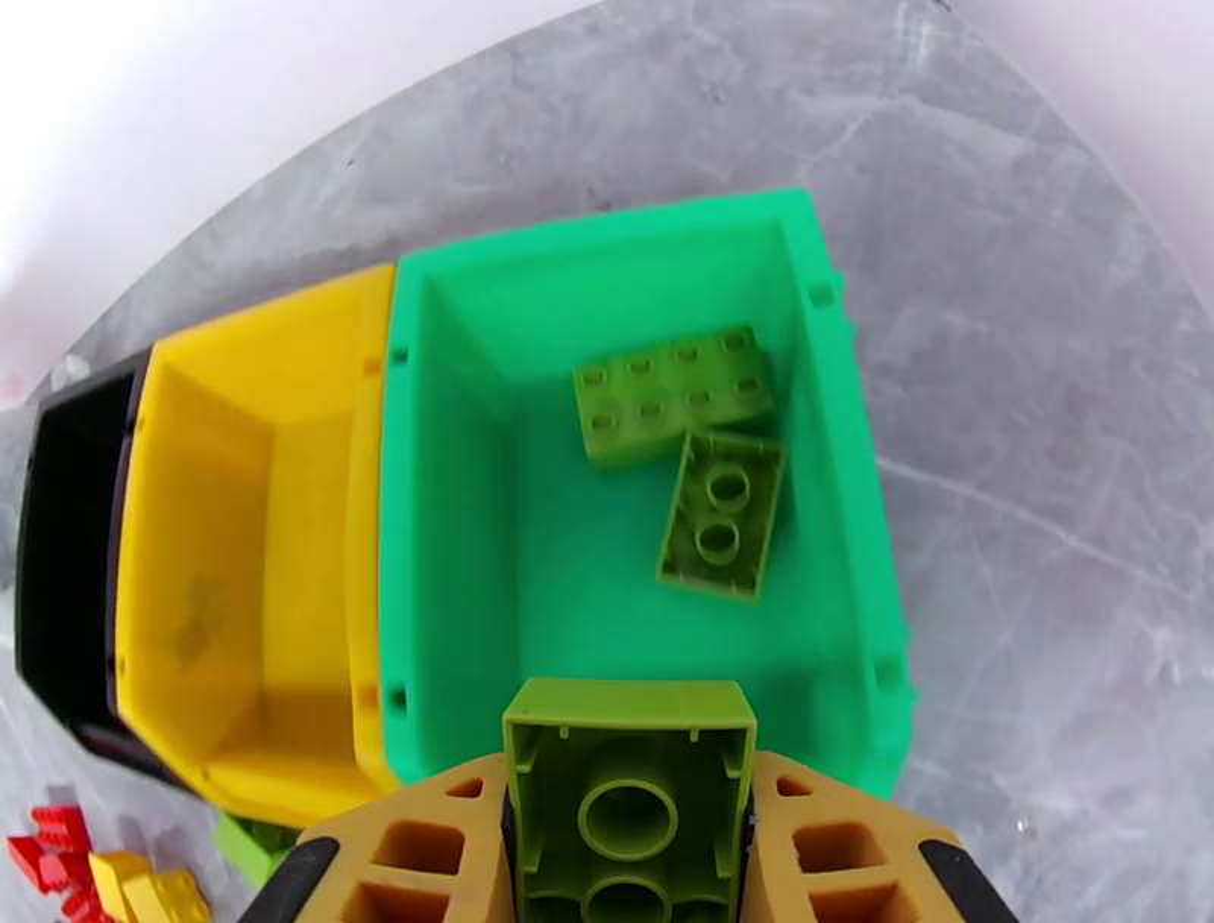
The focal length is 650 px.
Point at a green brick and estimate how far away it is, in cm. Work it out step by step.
Position in the image: (723, 507)
Endpoints: (707, 589), (736, 435)
Span in the image = sqrt((736 - 707)^2 + (589 - 435)^2) = 157 px
Actual span: about 4.7 cm
Depth = focal length * actual span / span in the image = 650 * 4.7 / 157 = 19.5 cm
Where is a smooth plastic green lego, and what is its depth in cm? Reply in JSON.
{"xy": [630, 773], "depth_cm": 6.7}
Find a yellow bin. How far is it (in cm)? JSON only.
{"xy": [251, 513], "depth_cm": 23.8}
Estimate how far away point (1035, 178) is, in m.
0.226
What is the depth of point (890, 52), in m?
0.260
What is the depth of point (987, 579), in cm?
19.0
